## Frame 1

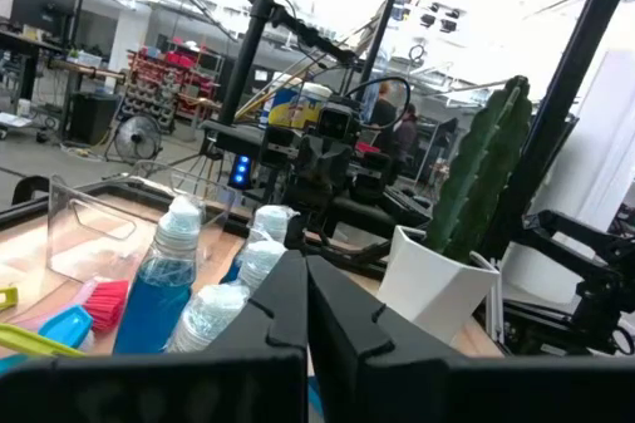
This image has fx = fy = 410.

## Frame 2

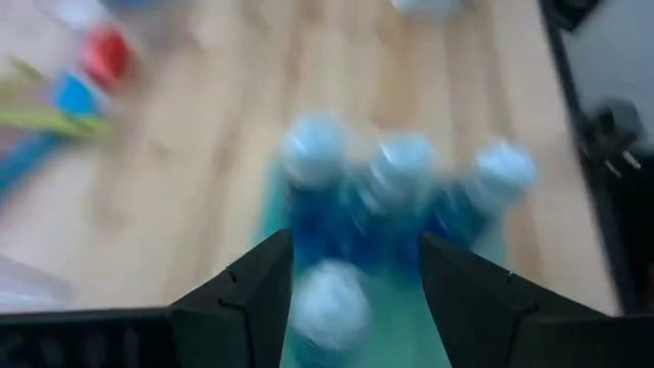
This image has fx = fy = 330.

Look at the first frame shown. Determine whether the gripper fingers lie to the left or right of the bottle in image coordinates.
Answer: right
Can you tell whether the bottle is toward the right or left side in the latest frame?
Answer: right
